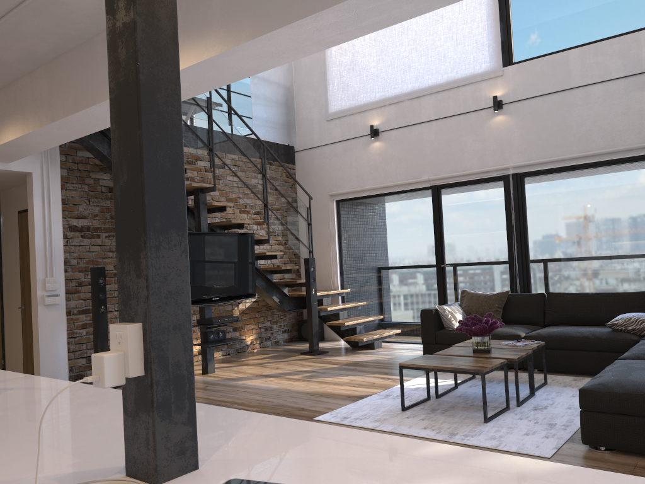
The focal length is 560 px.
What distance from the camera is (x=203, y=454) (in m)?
1.18

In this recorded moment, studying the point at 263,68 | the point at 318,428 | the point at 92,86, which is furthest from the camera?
the point at 92,86

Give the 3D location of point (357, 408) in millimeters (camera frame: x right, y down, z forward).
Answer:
(264, 1189, 4219)

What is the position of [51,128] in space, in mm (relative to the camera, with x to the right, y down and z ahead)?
(-2017, -907, 4164)

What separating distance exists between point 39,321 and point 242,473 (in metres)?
5.09

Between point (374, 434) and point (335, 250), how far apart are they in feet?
22.5

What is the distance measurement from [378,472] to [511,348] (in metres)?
3.72

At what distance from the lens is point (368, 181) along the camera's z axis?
774cm

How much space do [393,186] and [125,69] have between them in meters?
6.57

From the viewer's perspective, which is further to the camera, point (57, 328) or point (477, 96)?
point (477, 96)

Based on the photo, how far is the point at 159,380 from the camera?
1.03m

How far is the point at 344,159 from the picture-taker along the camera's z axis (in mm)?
7983

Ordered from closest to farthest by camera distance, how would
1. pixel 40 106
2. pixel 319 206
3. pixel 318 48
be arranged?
pixel 318 48 → pixel 40 106 → pixel 319 206

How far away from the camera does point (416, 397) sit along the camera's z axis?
4.45m

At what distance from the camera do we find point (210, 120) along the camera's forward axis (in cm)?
596

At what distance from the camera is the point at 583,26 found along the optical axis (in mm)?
6072

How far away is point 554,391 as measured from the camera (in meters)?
4.39

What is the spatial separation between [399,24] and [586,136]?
2890 millimetres

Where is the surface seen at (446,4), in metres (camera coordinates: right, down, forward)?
(0.55, -1.09, 2.48)

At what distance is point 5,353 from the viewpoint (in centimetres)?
678

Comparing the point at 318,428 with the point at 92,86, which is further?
the point at 92,86

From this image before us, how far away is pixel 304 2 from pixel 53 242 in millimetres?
4131

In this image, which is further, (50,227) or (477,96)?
(477,96)
